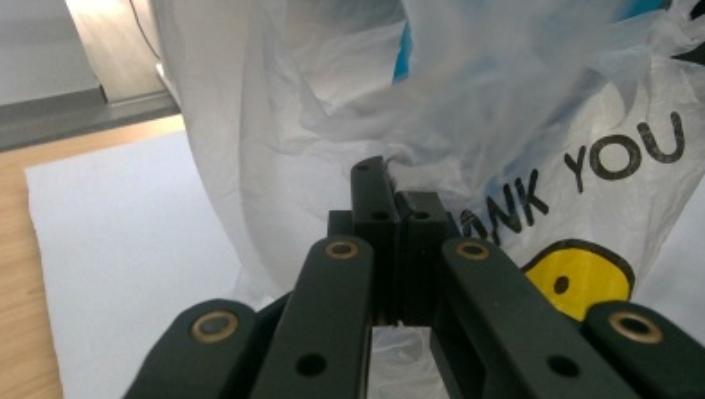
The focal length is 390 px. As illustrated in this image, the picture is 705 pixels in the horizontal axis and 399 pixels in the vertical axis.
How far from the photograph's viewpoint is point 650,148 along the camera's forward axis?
0.494 ft

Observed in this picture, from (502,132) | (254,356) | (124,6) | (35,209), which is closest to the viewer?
(254,356)

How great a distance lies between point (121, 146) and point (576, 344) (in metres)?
0.464

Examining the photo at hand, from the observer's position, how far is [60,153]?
41.5 centimetres

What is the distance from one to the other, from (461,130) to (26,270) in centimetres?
35.9

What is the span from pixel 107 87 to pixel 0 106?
37.1 cm

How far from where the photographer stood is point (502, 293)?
0.065 metres

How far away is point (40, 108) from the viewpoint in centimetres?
144.5

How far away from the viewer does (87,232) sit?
1.081ft

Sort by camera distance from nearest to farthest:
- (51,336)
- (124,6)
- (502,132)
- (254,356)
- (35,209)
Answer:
(254,356) → (502,132) → (51,336) → (35,209) → (124,6)

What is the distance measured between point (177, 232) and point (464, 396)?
322mm

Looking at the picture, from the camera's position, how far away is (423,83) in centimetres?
13.6

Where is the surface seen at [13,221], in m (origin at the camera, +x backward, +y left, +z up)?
(-0.349, 0.301, -0.020)

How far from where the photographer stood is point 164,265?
31.5cm

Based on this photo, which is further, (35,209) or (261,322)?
(35,209)

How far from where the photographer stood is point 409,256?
8.6cm

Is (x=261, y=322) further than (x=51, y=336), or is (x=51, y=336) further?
(x=51, y=336)

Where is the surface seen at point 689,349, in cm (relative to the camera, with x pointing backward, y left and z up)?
(-5.4, -4.7, -2.1)

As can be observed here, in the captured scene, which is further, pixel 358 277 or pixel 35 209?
pixel 35 209

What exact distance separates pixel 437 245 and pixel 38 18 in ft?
5.651

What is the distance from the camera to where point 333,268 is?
0.073m

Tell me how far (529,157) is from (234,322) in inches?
4.92

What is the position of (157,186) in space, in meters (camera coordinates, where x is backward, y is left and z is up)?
(-0.380, 0.189, 0.013)
